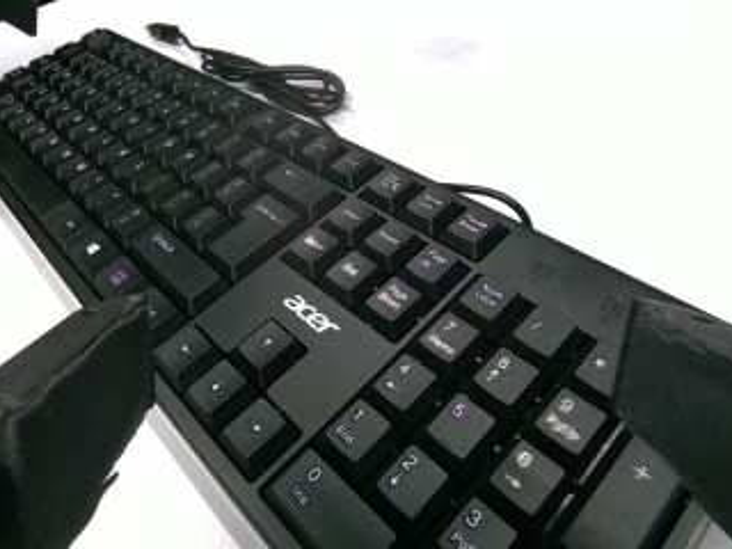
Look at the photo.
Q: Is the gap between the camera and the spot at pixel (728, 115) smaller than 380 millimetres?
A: Yes
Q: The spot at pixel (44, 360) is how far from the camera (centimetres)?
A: The camera is 6.2 centimetres from the spot at pixel (44, 360).
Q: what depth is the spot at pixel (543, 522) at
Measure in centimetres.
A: I'd say 11.6 centimetres.
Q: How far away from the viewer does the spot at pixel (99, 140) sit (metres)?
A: 0.247 metres or so.
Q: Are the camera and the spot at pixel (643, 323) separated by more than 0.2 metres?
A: No
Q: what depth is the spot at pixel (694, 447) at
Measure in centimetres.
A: 7.5 centimetres.
